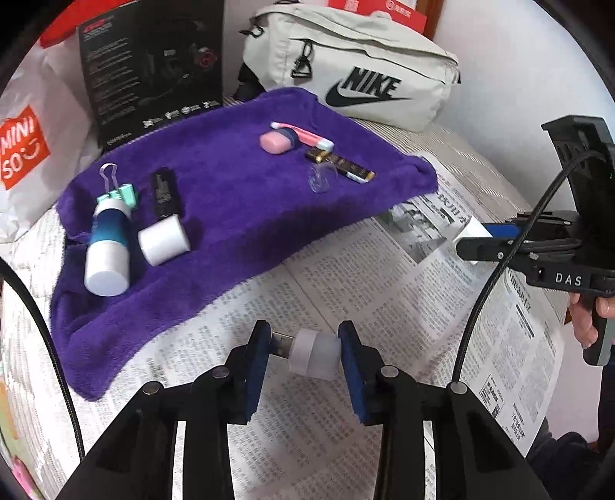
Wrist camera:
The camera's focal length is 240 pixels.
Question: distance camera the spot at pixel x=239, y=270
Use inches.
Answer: about 5.8 in

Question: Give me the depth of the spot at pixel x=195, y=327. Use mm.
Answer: about 142 mm

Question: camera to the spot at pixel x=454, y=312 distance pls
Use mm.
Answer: about 165 mm

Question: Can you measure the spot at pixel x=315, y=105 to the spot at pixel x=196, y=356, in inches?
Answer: about 12.5 in

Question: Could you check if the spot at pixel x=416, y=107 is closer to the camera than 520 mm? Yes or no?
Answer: yes

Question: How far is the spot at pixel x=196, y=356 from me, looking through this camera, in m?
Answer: about 0.132 m

